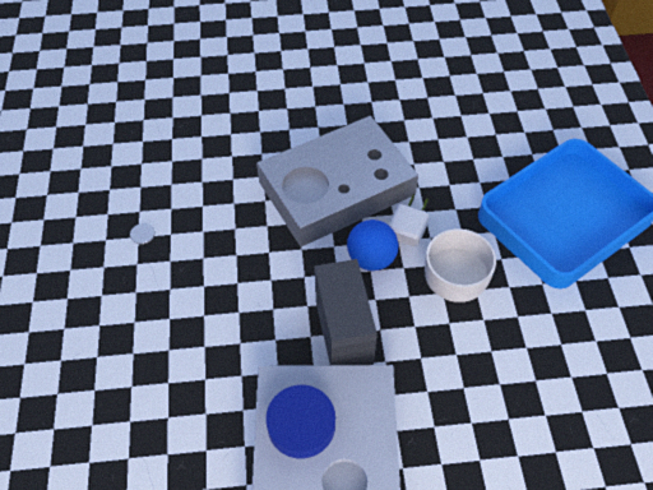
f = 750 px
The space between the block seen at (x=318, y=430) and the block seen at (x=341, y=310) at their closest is 0.2 inches.
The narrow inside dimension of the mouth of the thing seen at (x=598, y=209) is 3.9 inches.
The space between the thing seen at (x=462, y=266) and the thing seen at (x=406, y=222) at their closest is 0.5 inches.
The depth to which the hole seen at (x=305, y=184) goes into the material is 0.3 inches.
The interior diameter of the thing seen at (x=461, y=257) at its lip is 2.1 inches.
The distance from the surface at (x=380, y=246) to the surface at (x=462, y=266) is 3.1 inches.
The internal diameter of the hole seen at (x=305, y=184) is 1.6 inches.
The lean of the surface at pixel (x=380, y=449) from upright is 90 degrees.
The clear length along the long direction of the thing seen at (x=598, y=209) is 4.8 inches.
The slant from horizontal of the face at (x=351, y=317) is 0 degrees.
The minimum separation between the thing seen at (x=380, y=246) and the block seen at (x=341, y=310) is 0.6 inches.
